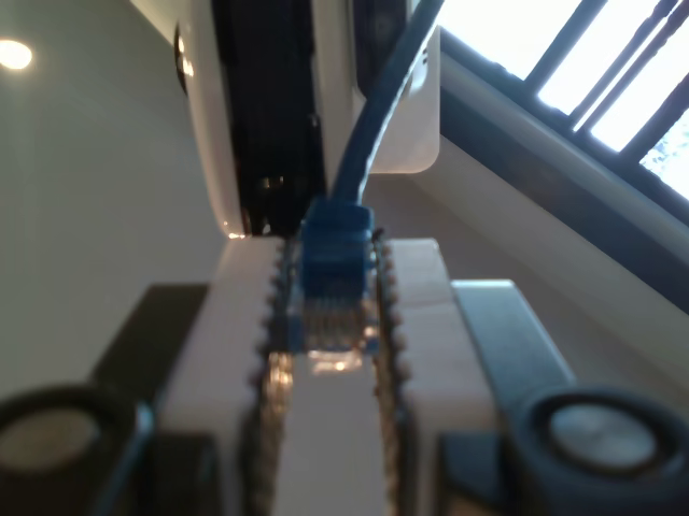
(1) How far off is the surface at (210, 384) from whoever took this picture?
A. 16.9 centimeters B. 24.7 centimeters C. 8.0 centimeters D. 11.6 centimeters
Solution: C
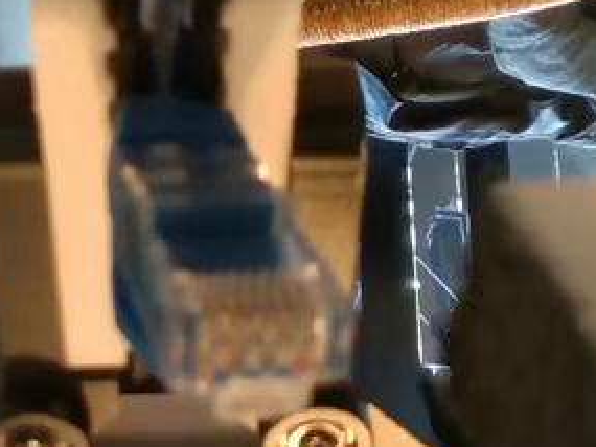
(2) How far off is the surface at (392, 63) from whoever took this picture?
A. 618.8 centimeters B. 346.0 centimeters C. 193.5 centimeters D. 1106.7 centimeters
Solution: C
